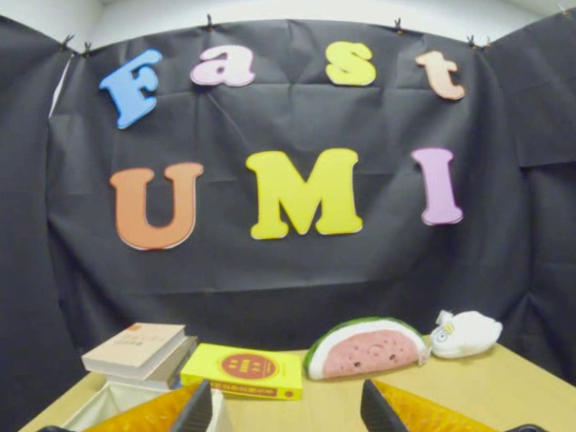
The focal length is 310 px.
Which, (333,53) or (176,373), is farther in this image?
(333,53)

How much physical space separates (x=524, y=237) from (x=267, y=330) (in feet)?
3.472

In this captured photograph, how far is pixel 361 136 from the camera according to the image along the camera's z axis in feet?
3.344

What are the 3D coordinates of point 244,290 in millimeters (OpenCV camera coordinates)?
(-141, 270, 945)

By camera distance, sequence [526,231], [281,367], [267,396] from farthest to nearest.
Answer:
[526,231]
[281,367]
[267,396]

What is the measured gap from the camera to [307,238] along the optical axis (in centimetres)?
97.9

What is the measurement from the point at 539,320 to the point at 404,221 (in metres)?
0.761

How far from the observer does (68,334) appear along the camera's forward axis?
0.822m

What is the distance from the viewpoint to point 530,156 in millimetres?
919

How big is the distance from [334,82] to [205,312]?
103.3cm

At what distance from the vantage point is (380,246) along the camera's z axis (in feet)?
3.167

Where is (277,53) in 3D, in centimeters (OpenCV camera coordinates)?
(-4.5, -73.2, 103.5)

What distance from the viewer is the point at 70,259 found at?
90.8cm

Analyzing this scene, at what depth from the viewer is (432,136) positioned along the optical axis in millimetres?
1020

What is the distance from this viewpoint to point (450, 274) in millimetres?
976

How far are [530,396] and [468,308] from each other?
0.617 m

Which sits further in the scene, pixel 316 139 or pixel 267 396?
pixel 316 139

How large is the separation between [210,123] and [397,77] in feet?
2.430

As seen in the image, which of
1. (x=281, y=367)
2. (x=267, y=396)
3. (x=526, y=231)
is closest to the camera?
(x=267, y=396)

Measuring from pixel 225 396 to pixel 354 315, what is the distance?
0.541 meters

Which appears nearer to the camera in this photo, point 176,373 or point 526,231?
point 176,373

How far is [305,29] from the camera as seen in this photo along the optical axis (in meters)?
1.045

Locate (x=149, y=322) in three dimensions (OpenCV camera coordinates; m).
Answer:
(-0.473, 0.397, 0.904)
